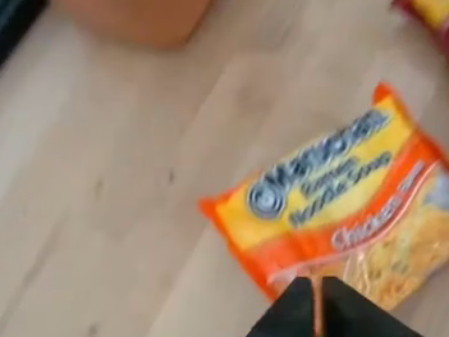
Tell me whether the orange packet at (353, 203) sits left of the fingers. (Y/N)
N.
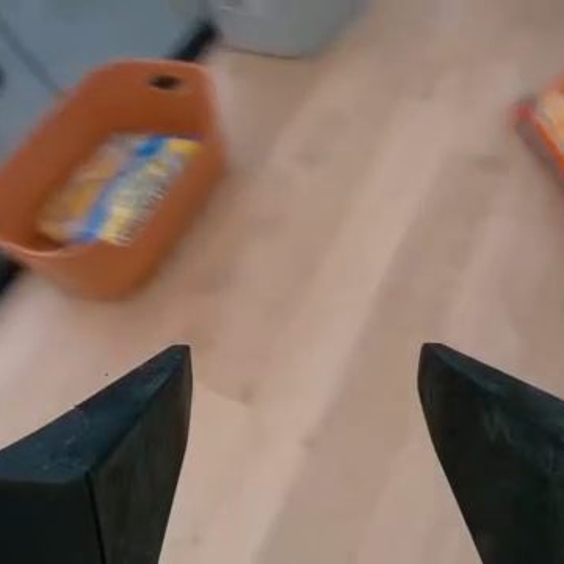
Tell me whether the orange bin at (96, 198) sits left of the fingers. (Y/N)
Y.
